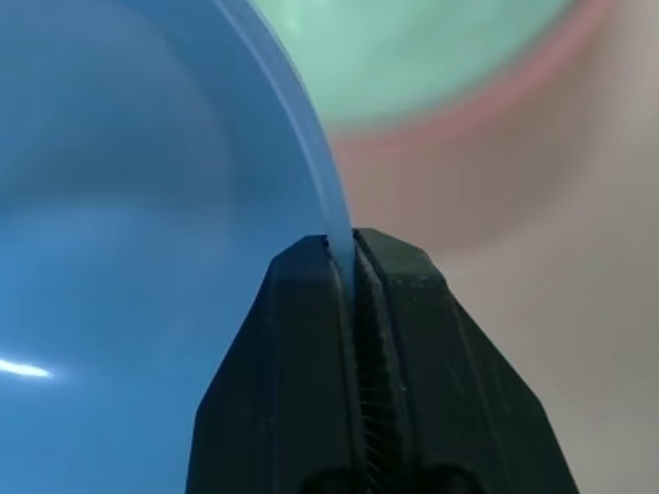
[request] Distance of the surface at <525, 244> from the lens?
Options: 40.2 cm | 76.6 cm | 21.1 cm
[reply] 21.1 cm
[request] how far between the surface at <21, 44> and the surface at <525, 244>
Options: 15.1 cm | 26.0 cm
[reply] 15.1 cm
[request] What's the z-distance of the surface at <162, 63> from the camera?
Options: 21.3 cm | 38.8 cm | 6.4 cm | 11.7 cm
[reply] 11.7 cm
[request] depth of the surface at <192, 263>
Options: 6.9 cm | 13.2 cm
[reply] 13.2 cm
